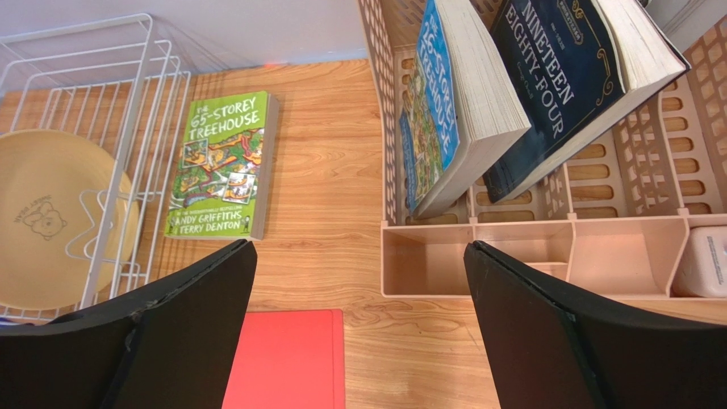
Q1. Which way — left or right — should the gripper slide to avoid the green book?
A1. right

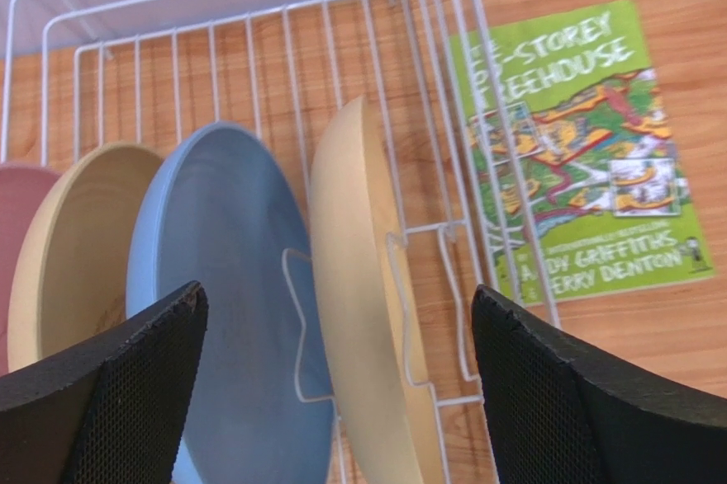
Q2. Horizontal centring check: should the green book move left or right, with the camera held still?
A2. left

